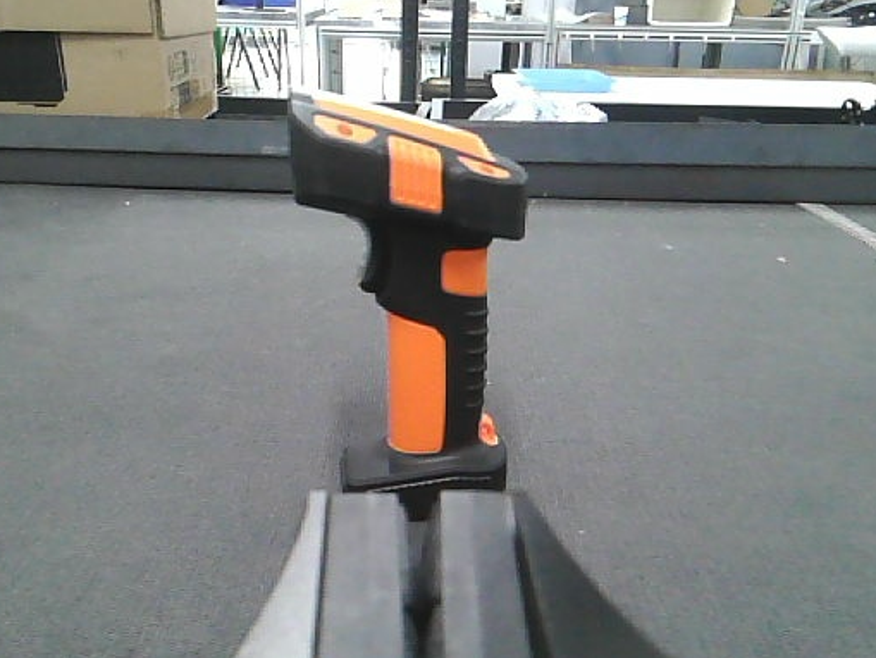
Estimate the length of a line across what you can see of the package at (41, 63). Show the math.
True span: about 8.7 cm
Endpoints: (41, 113), (42, 34)
Span in the image = sqrt((42 - 41)^2 + (113 - 34)^2) = 79 px
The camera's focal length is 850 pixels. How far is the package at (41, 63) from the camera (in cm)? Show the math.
Distance from the camera = focal length * true span / span in the image = 850 * 8.7 / 79 = 93.6 cm
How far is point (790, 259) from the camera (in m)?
0.76
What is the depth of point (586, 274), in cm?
71.6
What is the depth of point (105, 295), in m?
0.66
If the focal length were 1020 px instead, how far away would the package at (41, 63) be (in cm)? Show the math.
Distance from the camera = focal length * true span / span in the image = 1020 * 8.7 / 79 = 112.3 cm
